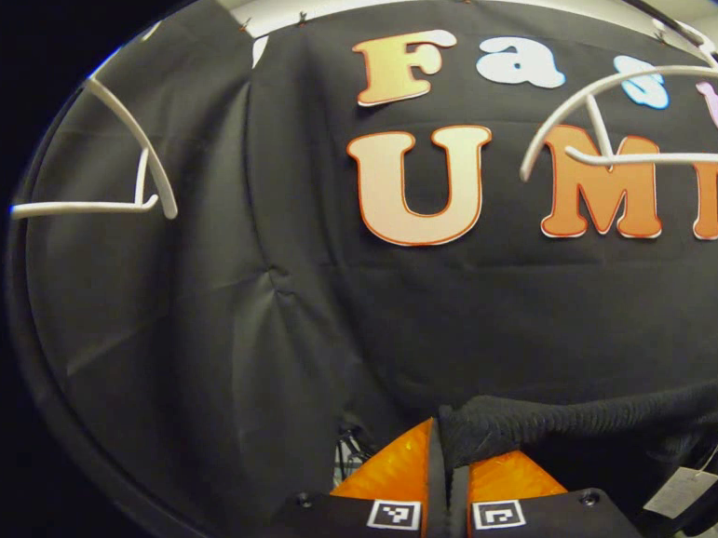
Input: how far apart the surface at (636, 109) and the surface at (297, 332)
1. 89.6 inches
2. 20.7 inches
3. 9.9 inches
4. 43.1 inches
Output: 4. 43.1 inches
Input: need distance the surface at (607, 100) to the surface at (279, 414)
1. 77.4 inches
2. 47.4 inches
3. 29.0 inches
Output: 2. 47.4 inches
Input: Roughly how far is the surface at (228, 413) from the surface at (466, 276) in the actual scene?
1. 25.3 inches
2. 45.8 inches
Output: 1. 25.3 inches
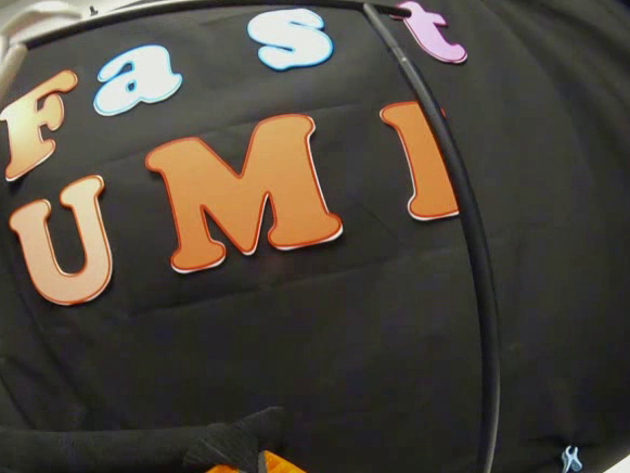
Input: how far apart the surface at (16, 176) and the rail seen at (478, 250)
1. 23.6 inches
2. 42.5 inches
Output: 2. 42.5 inches
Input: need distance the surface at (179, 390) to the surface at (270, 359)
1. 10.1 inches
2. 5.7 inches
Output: 1. 10.1 inches
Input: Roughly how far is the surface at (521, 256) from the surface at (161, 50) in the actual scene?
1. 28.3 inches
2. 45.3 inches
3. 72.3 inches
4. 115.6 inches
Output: 2. 45.3 inches
